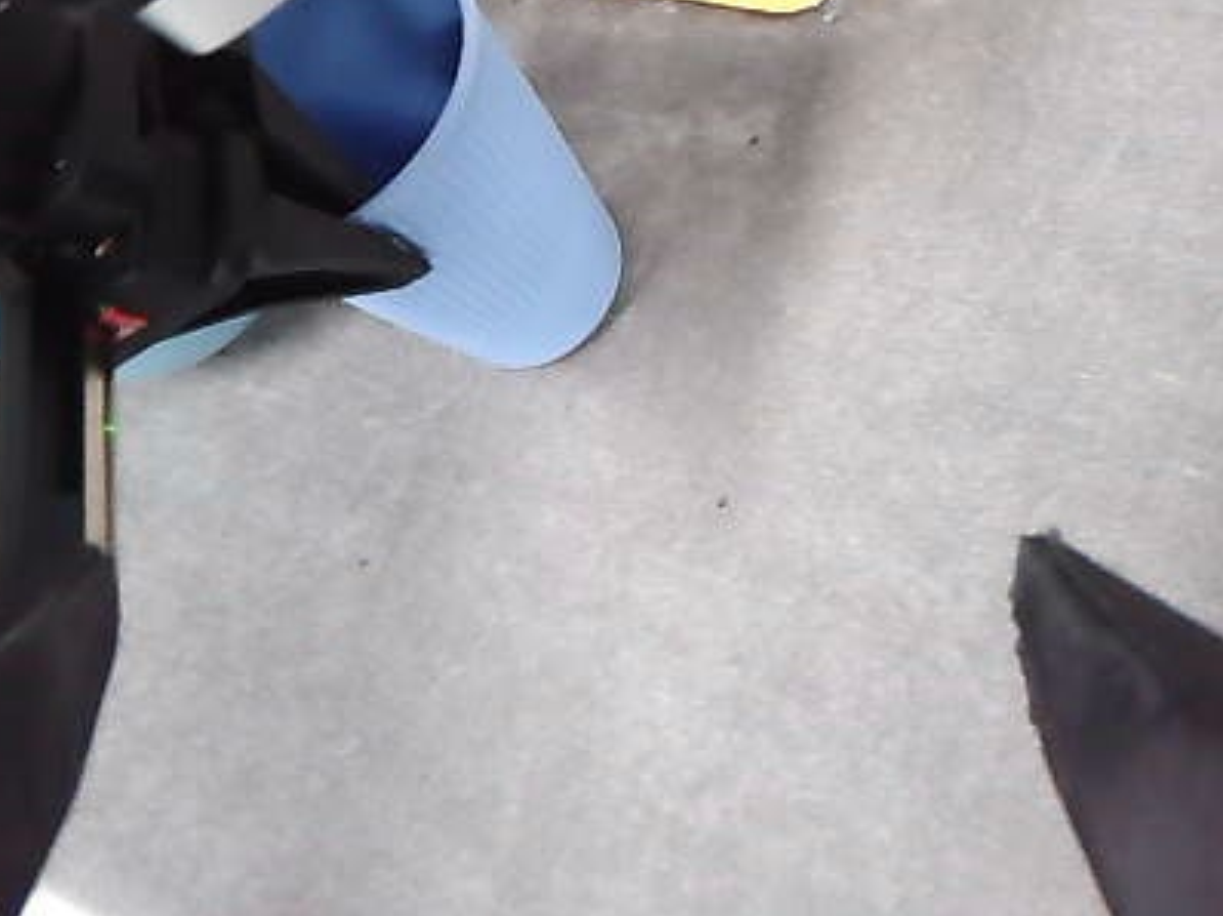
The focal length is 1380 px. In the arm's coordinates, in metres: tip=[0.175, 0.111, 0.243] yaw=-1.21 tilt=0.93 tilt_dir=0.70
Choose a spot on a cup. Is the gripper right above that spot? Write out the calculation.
Cup: at (379, 50)
Where the gripper would land: (968, 833)
Offset right in the image ≈ -0.098 m
Offset up in the image ≈ 0.161 m
Image right, in the arm's axes = (cos(yaw), sin(yaw)) = (cos(-1.21), sin(-1.21)) = (0.353, -0.936)
Image up, in the arm's axes = (-sin(yaw), cos(yaw)) = (0.936, 0.353)
Move = offset right × image right + offset up × image up = -0.098 × (0.353, -0.936) + 0.161 × (0.936, 0.353) = (0.116, 0.149) m
New position = tip + move = (0.175, 0.111) + (0.116, 0.149) = (0.291, 0.260) m
Length of the move = √(0.116² + 0.149²) = 0.189 m
Lined up (within 0.02 m)? 0.189 ≥ 0.02, so no
